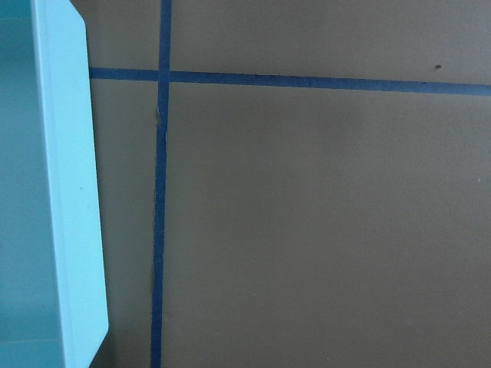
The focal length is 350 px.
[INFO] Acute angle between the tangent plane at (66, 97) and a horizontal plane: 84 deg
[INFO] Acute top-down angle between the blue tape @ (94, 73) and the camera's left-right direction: 2 deg
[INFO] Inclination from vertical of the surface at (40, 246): 90 deg
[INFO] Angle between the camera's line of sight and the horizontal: 86 deg
